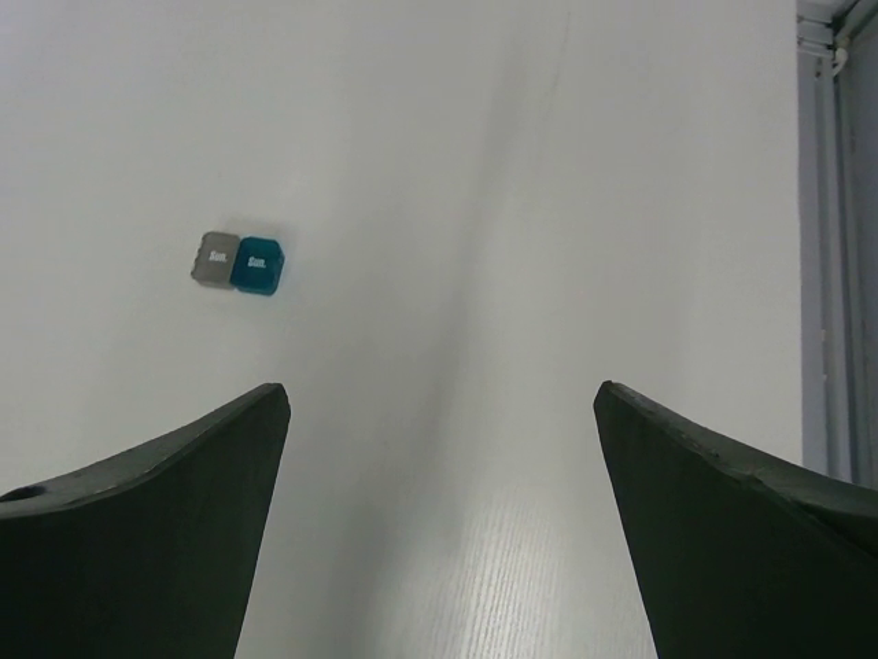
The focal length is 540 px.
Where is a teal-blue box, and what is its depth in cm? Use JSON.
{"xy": [257, 268], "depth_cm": 38.0}
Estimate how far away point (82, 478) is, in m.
0.083
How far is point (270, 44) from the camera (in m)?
0.469
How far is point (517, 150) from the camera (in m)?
0.443
